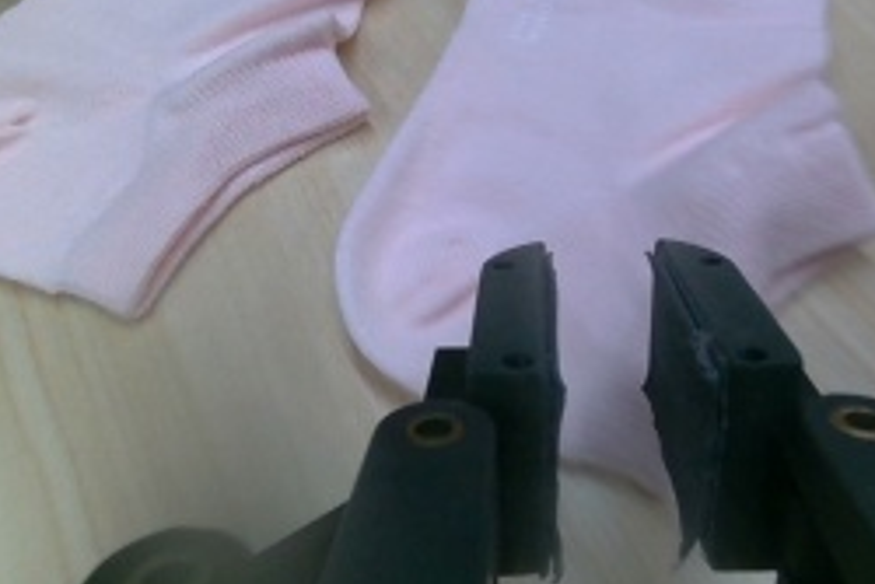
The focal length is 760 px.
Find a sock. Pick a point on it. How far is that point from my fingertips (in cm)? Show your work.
Where the fingertips would meet: pixel (594, 306), depth ≈ 11.2 cm
Sock: pixel (621, 124), depth ≈ 16.0 cm
Ahead = object depth - fingertip depth = 16.0 - 11.2 = 4.8 cm
Right of the fingertips ≈ 0.9 cm
Down from the fingertips ≈ -3.5 cm
Straight-line distance = √(ahead² + right² + down²) = √(4.8² + 0.9² + (-3.5)²) = 6.0 cm
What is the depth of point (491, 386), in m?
0.07
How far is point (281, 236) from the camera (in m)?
0.15
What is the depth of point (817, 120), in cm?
15.9
